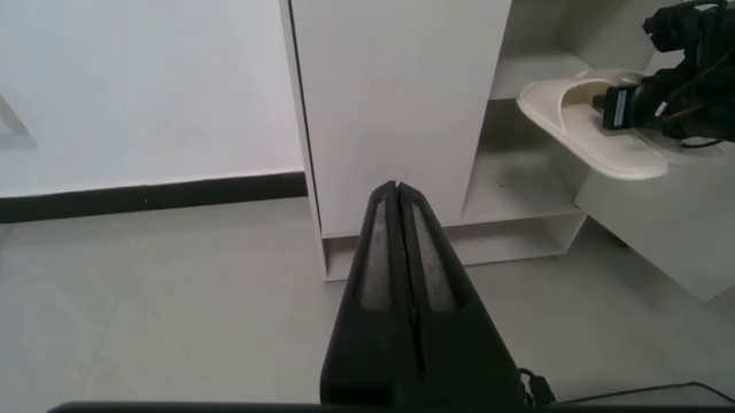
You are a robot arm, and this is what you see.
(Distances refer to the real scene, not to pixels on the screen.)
**Question:** Distance from the point at <23, 290> to the point at <157, 104>? No need to be exact.
**Answer:** Somewhere around 37 cm.

**Question:** distance from camera to the point at <667, 104>? No need to be exact.
**Answer:** It's 28 cm away.

**Question:** Based on this photo, what's the distance between the point at <667, 104> and the point at <245, 56>? No need to be exact.
**Answer:** 50 cm or so.

**Question:** How far into the scene is the point at <194, 98>, counting from the camera? No need to be exact.
**Answer:** It's roughly 57 cm from the lens.

**Question:** The point at <245, 56> is how far from the camera? No need to be exact.
**Answer:** Roughly 54 cm from the viewpoint.

